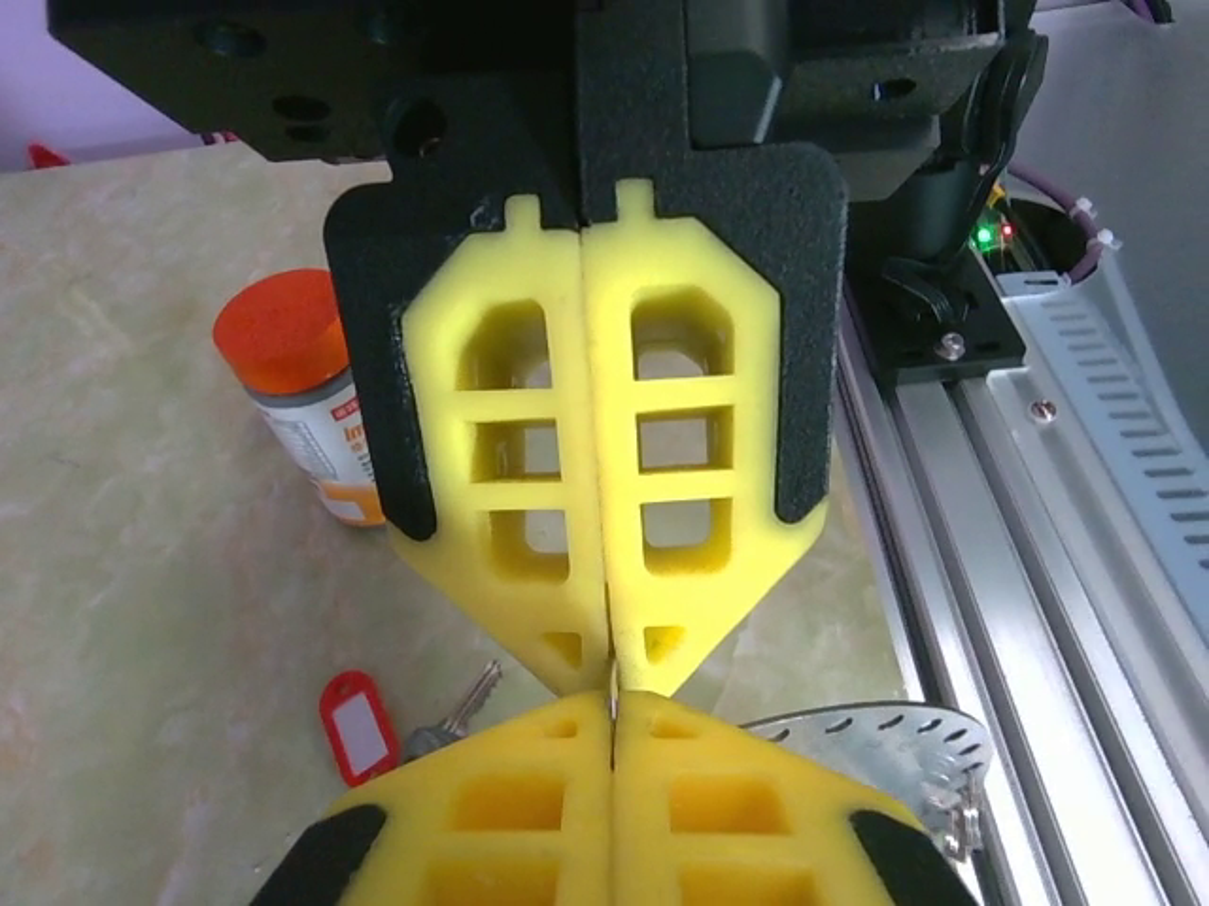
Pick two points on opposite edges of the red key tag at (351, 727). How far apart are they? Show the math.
True span ≈ 2.2 cm
Endpoints: (329, 737), (385, 714)
Span in the image = √((385 − 329)² + (737 − 714)²) = 61 px
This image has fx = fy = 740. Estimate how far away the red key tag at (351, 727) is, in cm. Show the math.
Distance = focal length × true span / span in the image = 740 × 2.2 / 61 = 26.7 cm
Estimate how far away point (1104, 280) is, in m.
0.38
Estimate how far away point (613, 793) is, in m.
0.07
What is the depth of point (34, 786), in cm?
27.9
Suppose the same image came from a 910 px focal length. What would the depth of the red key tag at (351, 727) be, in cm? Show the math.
Distance = focal length × true span / span in the image = 910 × 2.2 / 61 = 32.8 cm
